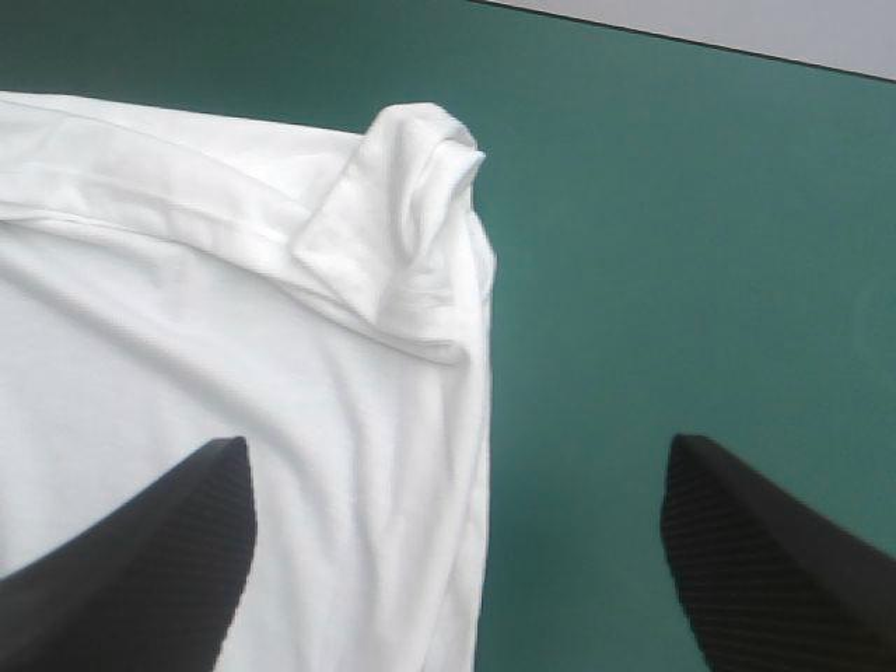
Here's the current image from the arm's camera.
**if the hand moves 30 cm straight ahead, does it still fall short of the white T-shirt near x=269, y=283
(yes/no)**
No

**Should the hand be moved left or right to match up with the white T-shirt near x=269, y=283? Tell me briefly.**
Left, that's it.

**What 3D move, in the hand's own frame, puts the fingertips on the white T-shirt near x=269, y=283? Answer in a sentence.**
It's 9.0 cm to the left, 3.9 cm down and 22.2 cm forward.

